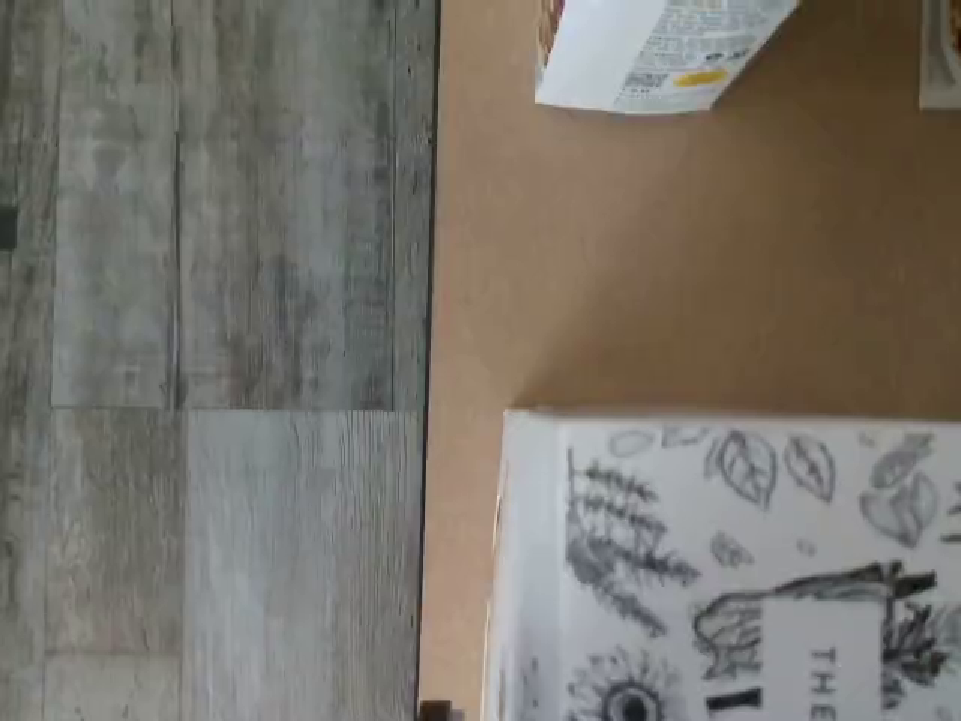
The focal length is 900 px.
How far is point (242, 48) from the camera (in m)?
0.371
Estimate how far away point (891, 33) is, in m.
0.304
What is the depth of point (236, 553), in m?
0.364
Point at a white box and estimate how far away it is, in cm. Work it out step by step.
Pixel: (619, 56)
Endpoints: (538, 57), (751, 57)
Span in the image = 751 - 538 = 213 px
Physical span ≈ 6.0 cm
Distance from the camera = focal length × physical span / span in the image = 900 × 6.0 / 213 = 25.4 cm
